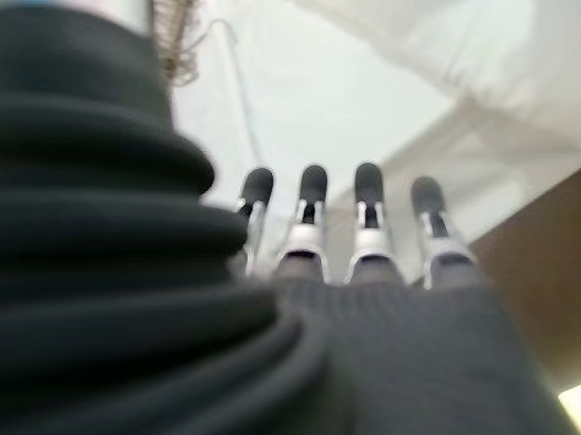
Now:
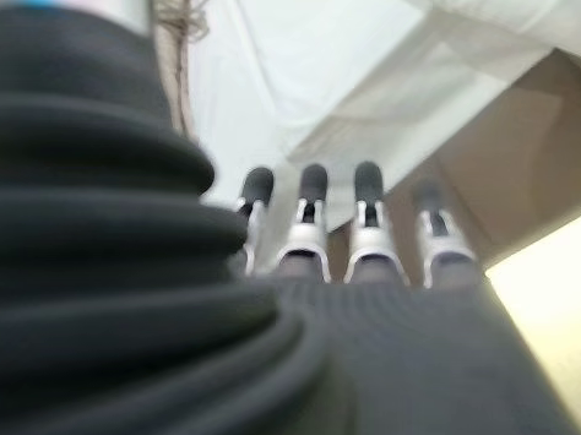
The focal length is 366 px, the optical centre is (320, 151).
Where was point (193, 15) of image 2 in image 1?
[182, 56]
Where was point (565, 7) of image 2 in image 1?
out of view
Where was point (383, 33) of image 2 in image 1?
[401, 119]
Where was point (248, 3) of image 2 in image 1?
[242, 52]
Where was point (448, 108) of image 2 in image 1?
[473, 208]
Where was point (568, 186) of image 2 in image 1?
out of view
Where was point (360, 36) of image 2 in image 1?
[373, 117]
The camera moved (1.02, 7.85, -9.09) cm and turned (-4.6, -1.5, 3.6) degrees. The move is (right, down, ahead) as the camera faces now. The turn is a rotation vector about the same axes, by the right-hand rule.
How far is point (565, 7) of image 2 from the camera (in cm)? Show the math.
Match in image 1: out of view, so can't triangulate
Depth ≈ 30.8 cm
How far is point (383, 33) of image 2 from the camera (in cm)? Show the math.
Match in image 1: (401, 119)
Lens distortion: small
Without the rotation = (401, 119) rotated by (4.6, 1.5, -3.6) degrees = (409, 83)
Shift in y = 83 − 33 = 50 px
Pixels from centre = 83 − 151 = -68 px
Depth = (focal length × move down − pixels from centre × move ahead) / shift = (366 × 7.85 − (-68) × (-9.09)) / 50 = (2873.1 − 618.12) / 50 = 2254.98 / 50 = 45.1 cm
